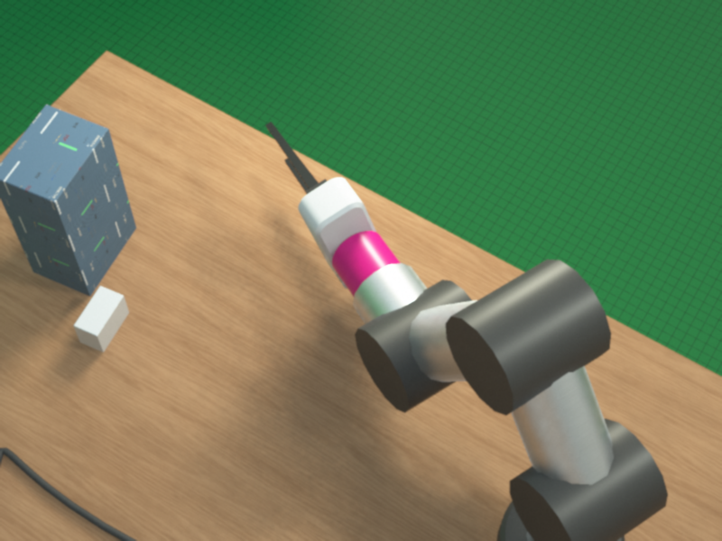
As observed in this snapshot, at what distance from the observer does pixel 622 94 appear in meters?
2.213

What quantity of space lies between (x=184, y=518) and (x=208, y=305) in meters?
0.218

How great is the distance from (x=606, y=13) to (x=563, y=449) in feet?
5.480

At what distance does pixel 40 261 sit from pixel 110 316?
3.81 inches

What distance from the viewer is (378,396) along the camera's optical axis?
3.534 ft

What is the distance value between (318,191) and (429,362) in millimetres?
198

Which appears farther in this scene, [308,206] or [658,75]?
[658,75]

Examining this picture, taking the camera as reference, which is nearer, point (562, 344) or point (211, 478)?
point (562, 344)

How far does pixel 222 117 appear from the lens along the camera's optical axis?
1248 millimetres

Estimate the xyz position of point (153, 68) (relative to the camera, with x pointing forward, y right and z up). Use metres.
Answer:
(2.230, -0.407, 0.398)

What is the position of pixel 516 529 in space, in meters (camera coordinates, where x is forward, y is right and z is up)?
(0.976, 0.134, -0.223)

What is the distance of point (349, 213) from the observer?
100.1 centimetres

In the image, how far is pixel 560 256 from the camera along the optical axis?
201.8 centimetres

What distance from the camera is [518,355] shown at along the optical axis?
786mm

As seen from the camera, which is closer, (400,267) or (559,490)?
(559,490)

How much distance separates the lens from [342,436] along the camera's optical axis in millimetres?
1055

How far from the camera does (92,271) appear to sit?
1111 mm
